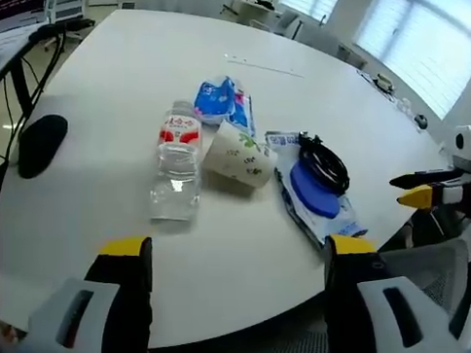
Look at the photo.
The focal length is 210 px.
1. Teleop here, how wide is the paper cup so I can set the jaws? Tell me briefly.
Close to 0.052 meters.
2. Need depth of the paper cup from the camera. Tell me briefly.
Looks like 0.226 meters.
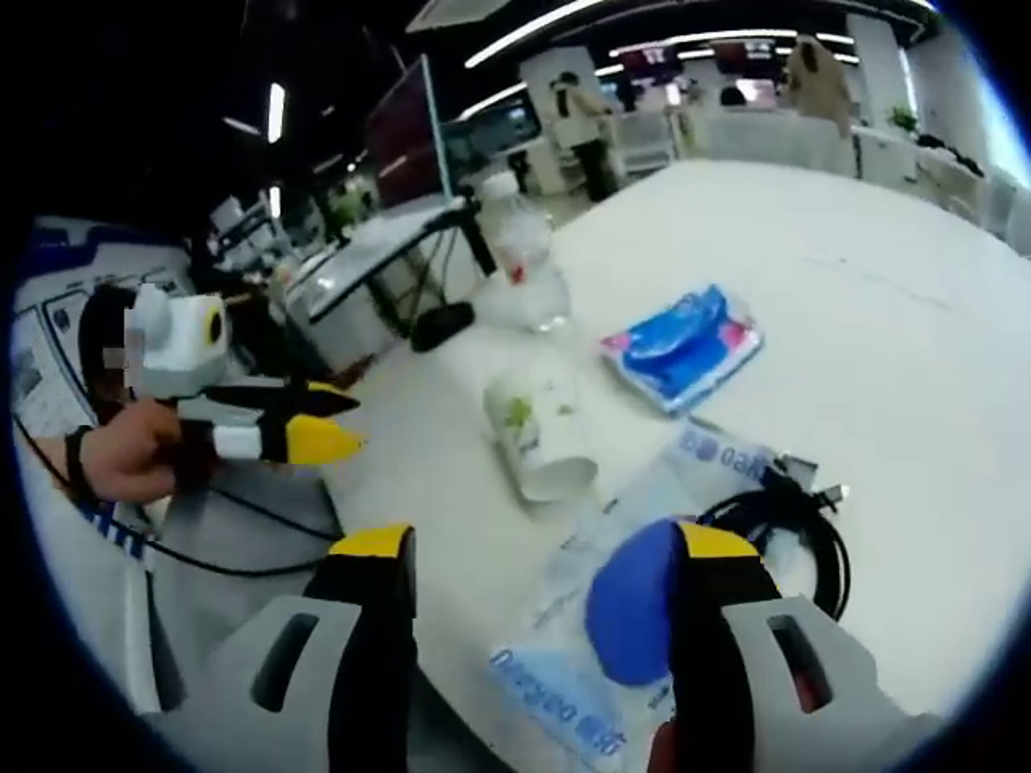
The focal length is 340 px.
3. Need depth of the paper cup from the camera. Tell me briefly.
Looks like 0.217 meters.
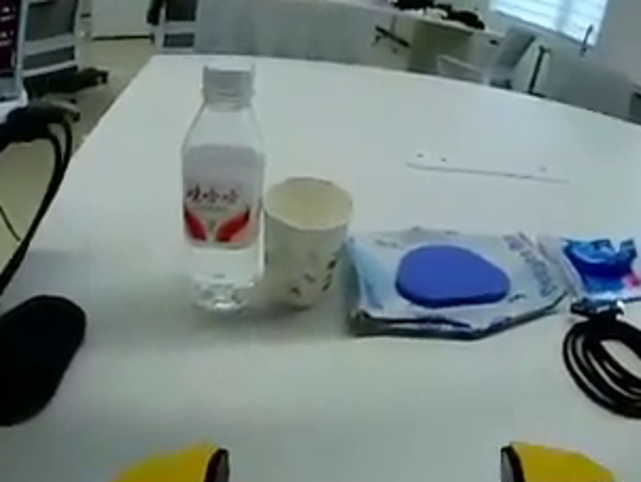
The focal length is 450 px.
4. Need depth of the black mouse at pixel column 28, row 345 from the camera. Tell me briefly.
Looks like 0.222 meters.
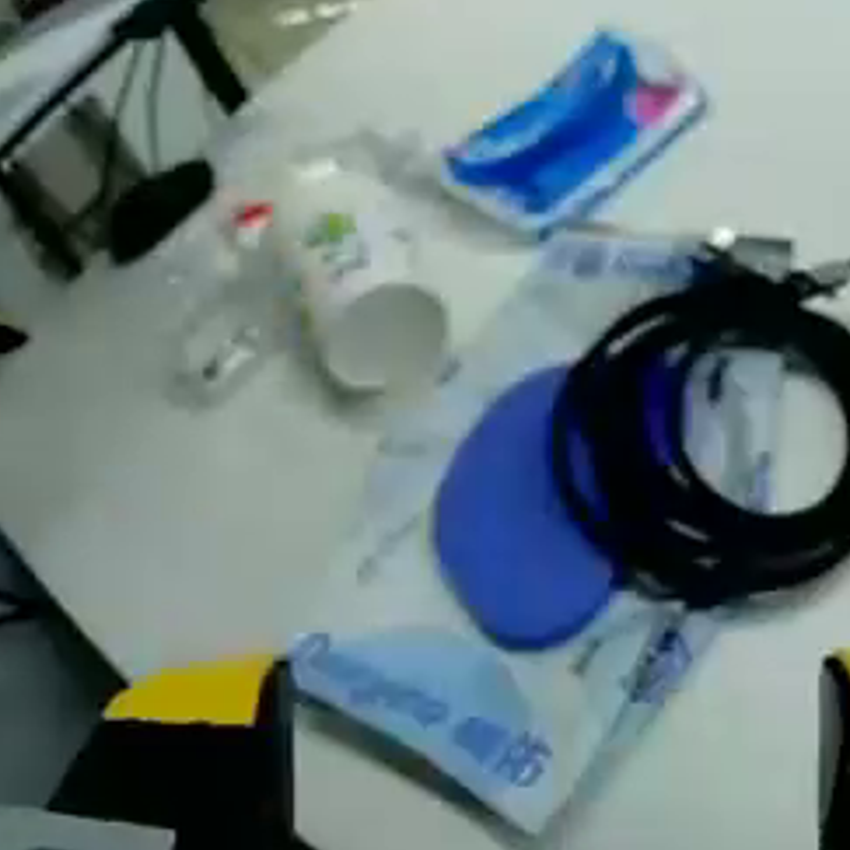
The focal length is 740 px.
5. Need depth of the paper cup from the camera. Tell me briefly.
Looks like 0.286 meters.
